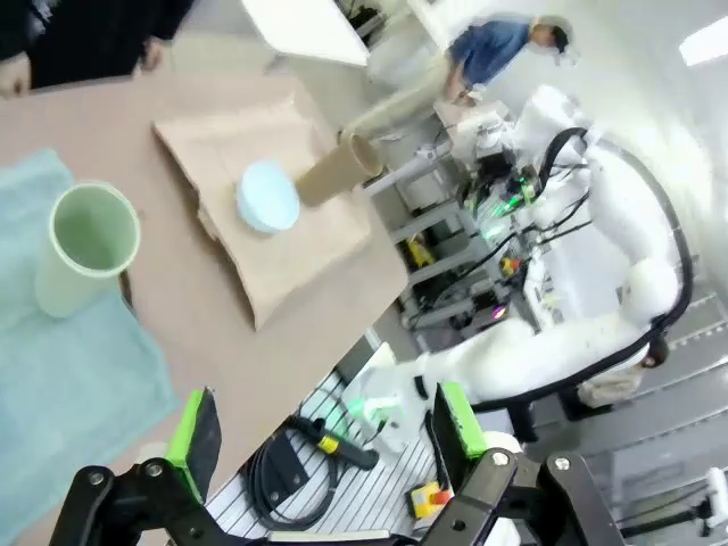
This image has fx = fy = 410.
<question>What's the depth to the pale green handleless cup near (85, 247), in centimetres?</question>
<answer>37.6 cm</answer>
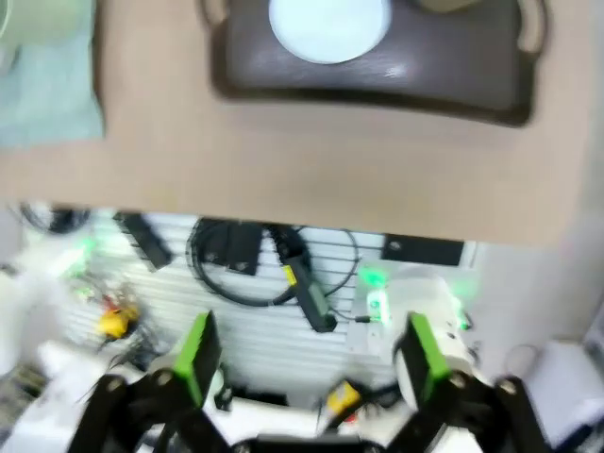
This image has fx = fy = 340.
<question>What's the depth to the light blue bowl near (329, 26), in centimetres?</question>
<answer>29.7 cm</answer>
